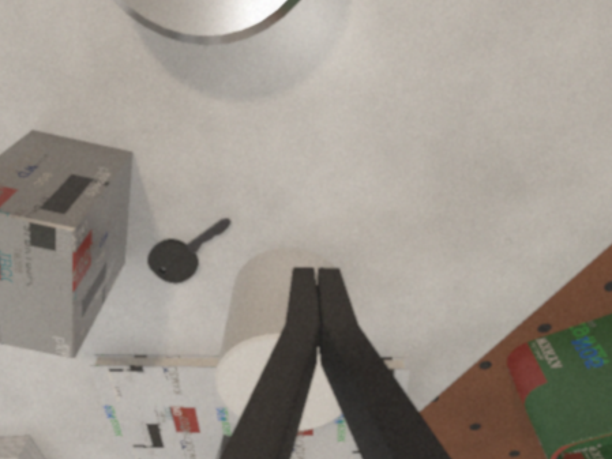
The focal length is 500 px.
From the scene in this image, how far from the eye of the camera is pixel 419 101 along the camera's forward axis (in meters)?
0.215

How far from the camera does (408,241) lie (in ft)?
0.830

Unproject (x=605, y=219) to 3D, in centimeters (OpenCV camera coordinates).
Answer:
(13.9, -0.5, 24.6)

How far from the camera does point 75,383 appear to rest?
0.313 meters

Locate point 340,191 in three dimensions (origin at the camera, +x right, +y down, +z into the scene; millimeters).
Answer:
(16, -18, 238)

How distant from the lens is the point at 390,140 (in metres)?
0.225

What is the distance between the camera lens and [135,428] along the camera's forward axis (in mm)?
320

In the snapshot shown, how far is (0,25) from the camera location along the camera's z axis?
0.647ft

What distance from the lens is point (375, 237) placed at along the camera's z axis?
252 mm

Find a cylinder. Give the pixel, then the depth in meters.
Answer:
(261, 333), 0.204 meters

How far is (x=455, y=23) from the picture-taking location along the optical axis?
19.9cm

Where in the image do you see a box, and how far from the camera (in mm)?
(38, 241), 172 mm

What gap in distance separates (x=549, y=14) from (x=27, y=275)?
0.221 meters

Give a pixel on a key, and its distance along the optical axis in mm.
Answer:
(181,255), 254 mm

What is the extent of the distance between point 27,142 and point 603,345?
0.292 meters

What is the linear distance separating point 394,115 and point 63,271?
14.8 centimetres

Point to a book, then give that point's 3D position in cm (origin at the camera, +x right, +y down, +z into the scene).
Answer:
(191, 416), at (-7.2, 11.8, 31.2)
